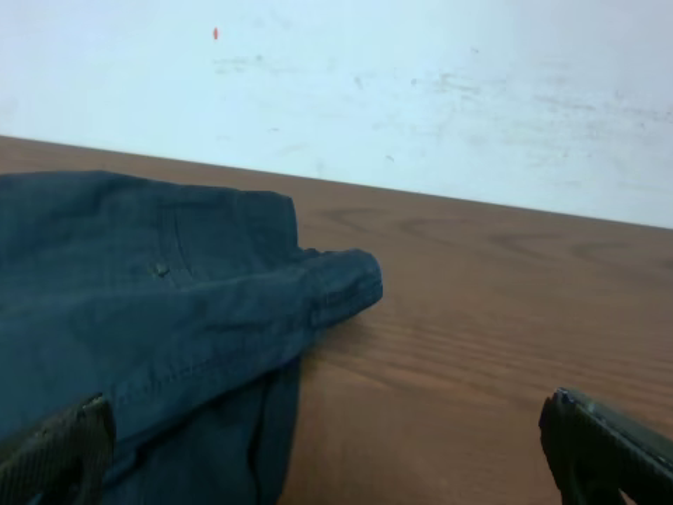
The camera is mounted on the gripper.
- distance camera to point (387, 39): 52.6 centimeters.
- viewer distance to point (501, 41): 51.6 centimeters.
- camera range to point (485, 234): 53.7 centimeters.
